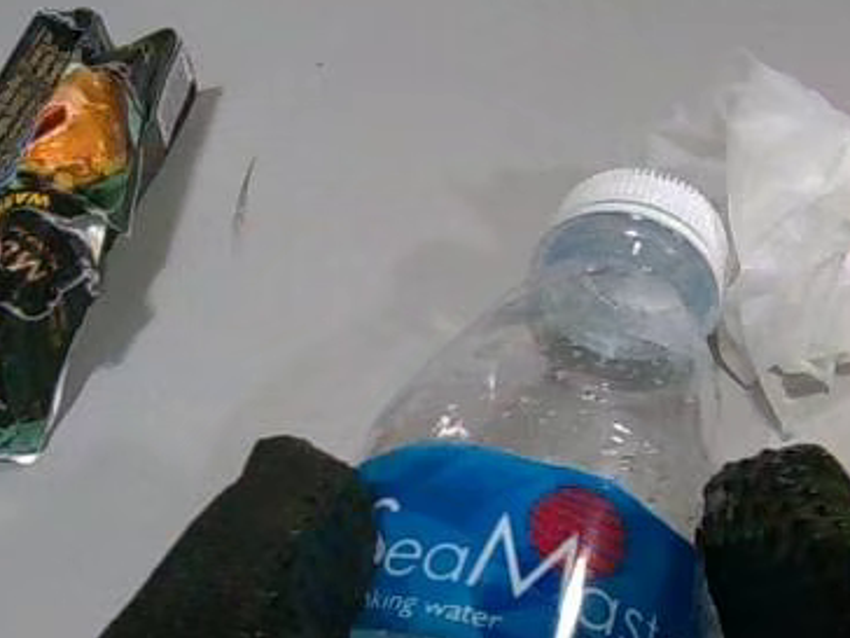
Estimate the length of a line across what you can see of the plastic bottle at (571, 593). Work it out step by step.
Real size ≈ 3.7 cm
Opposite edges: (377, 559), (711, 618)
Apparent size = √((711 − 377)² + (618 − 559)²) = 339 px
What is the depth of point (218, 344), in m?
0.19
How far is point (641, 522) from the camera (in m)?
0.10
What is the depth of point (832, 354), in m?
0.16
